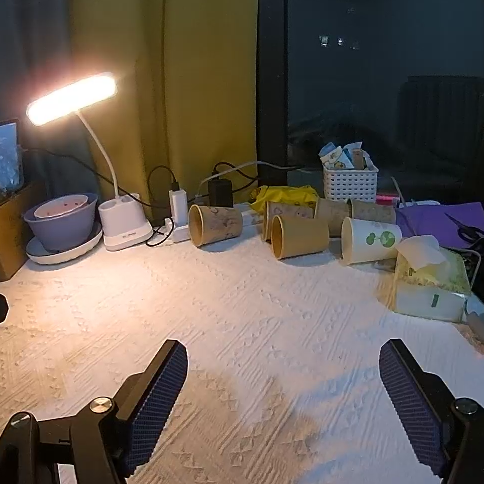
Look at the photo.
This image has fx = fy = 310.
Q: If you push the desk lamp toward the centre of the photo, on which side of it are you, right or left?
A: left
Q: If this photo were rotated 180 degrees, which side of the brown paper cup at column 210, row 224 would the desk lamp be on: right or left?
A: right
